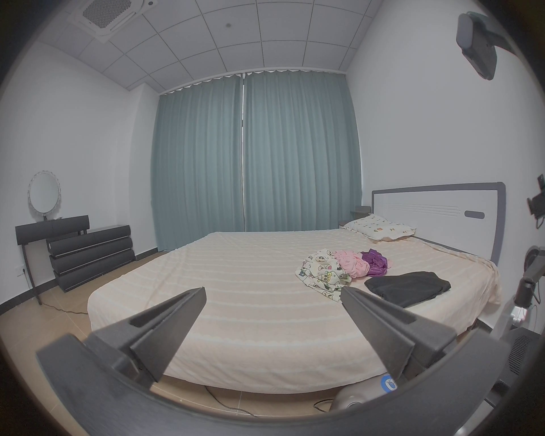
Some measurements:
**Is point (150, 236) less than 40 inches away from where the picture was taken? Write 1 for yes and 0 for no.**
0

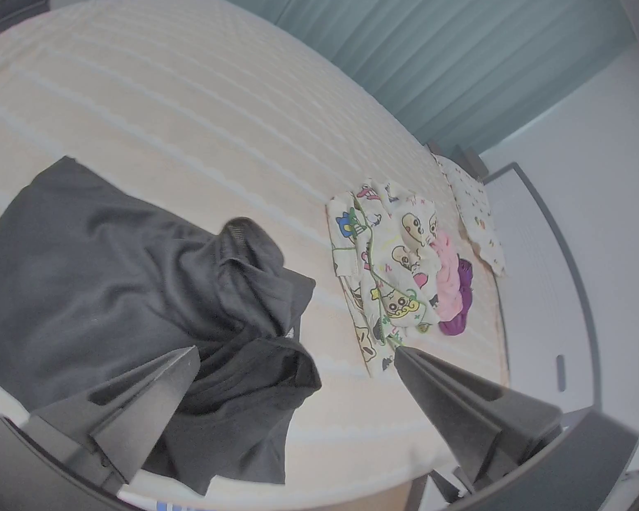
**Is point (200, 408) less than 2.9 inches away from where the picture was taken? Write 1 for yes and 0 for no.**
0

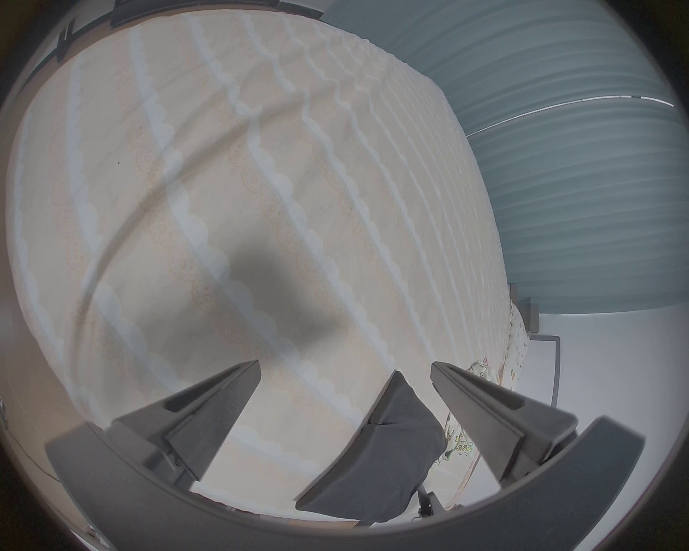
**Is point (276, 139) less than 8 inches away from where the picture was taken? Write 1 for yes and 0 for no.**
1

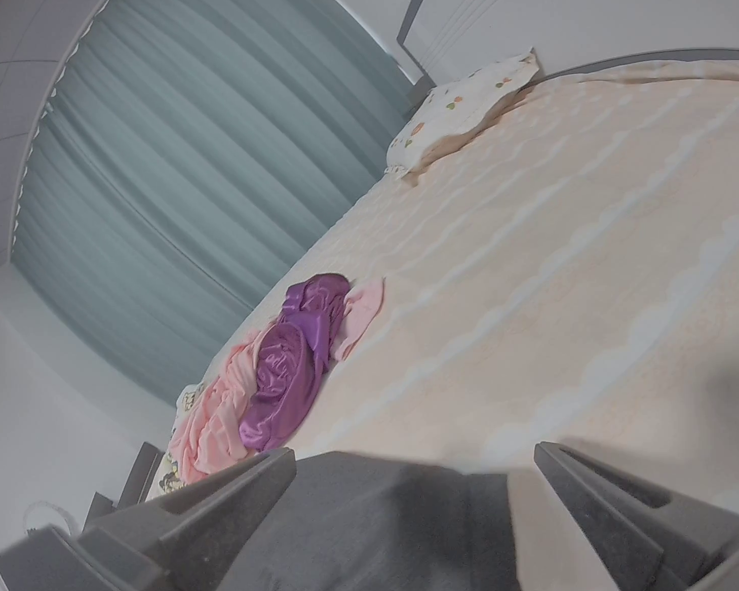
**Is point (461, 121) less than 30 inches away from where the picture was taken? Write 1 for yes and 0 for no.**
1

